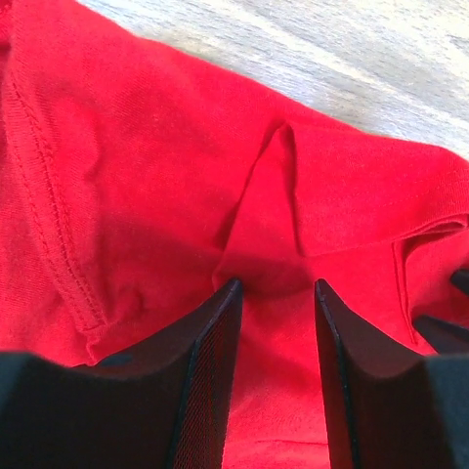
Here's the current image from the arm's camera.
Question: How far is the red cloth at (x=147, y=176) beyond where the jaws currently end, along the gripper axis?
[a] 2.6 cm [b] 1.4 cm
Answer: [b]

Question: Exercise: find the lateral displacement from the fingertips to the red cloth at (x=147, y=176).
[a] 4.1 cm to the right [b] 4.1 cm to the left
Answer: [b]

